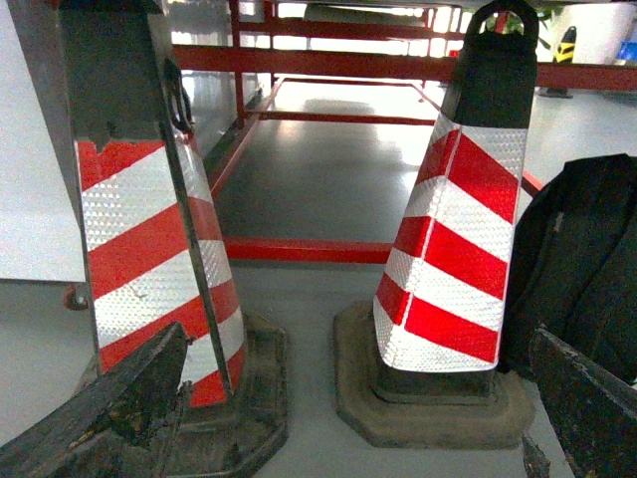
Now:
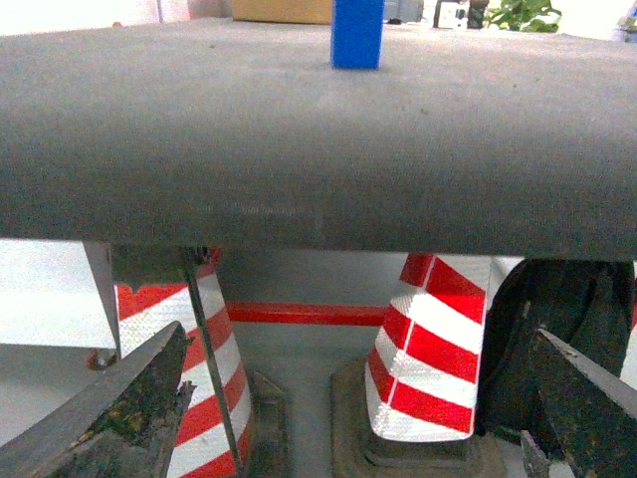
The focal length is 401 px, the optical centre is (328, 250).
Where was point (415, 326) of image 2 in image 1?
[435, 225]
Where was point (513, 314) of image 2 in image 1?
[543, 227]
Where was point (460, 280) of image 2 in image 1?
[490, 164]
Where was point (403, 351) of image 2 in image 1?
[421, 258]
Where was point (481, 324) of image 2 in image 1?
[511, 223]
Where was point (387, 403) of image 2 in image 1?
[401, 325]
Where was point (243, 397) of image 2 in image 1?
[235, 319]
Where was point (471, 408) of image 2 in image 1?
[497, 331]
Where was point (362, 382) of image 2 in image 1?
[370, 320]
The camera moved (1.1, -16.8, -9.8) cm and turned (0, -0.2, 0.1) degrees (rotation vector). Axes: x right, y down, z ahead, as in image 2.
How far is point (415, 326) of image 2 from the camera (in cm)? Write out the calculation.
In image 1: (435, 225)
Lens distortion: small
Without the rotation = (435, 225) rotated by (0, 0.2, -0.1) degrees = (436, 225)
Shift in y = 225 - 326 = -101 px
Pixels from centre = 225 - 250 = -25 px
Depth = (focal length * move down - pixels from centre * move ahead) / shift = (401 * (-16.8) - (-25) * (-9.8)) / (-101) = (-6736.8 - 245) / (-101) = -6981.8 / (-101) = 69.1 cm
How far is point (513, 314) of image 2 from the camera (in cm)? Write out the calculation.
In image 1: (543, 227)
Lens distortion: small
Without the rotation = (543, 227) rotated by (0, 0.2, -0.1) degrees = (545, 227)
Shift in y = 227 - 314 = -87 px
Pixels from centre = 227 - 250 = -23 px
Depth = (focal length * move down - pixels from centre * move ahead) / shift = (401 * (-16.8) - (-23) * (-9.8)) / (-87) = (-6736.8 - 225.4) / (-87) = -6962.2 / (-87) = 80.0 cm
